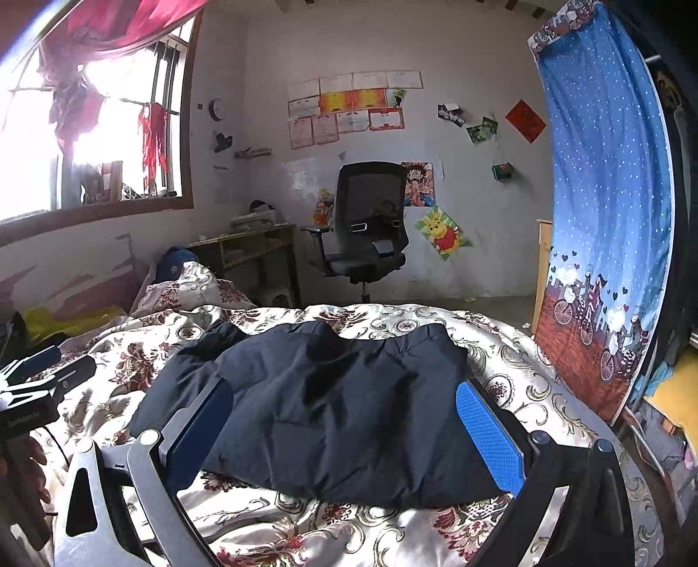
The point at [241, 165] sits 1.87 m from the camera.
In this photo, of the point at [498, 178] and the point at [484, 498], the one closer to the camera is the point at [484, 498].
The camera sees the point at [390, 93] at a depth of 1.64 m.
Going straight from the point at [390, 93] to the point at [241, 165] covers 1.36 m.
